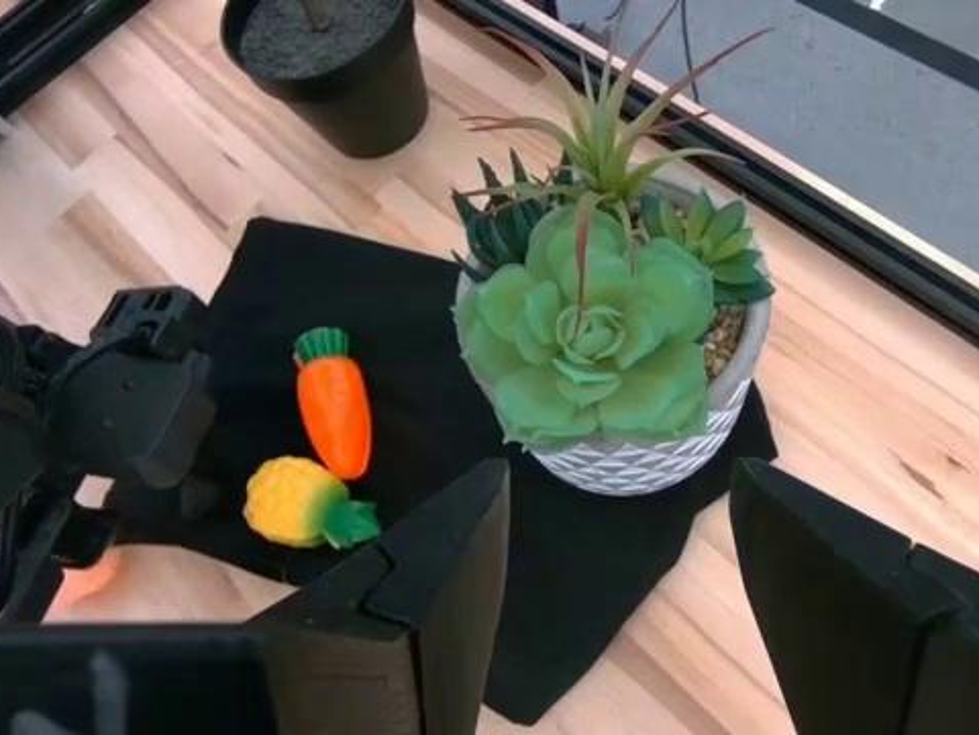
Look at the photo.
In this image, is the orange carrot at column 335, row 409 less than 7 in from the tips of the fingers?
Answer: No.
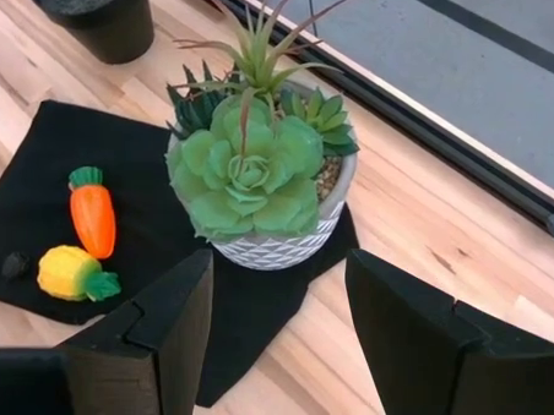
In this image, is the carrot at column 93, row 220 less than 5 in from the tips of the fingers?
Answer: No.
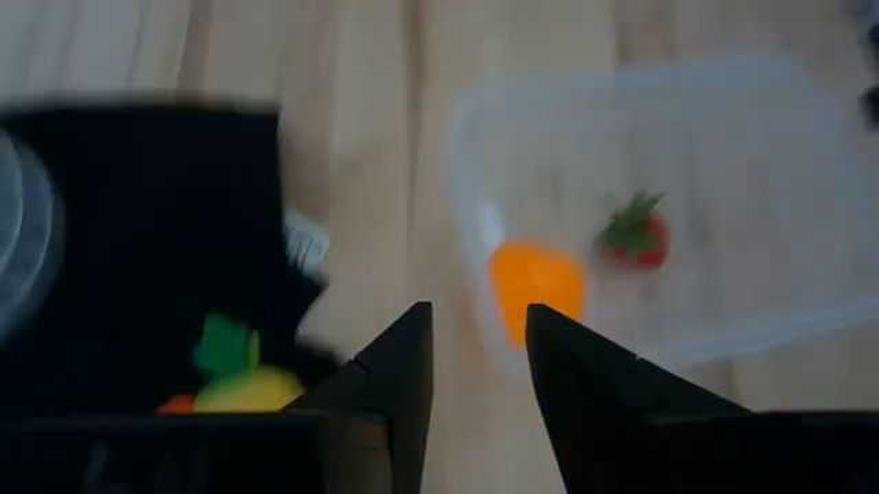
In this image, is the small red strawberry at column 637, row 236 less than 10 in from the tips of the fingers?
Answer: Yes.
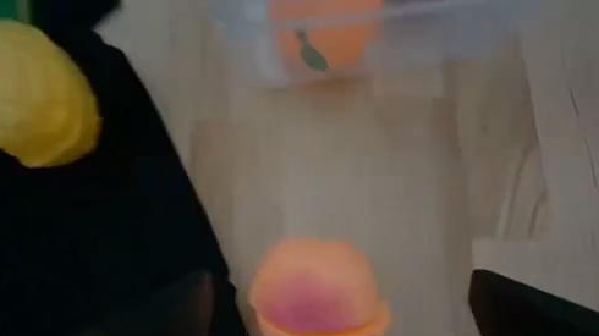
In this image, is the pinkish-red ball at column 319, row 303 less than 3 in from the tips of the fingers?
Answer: Yes.
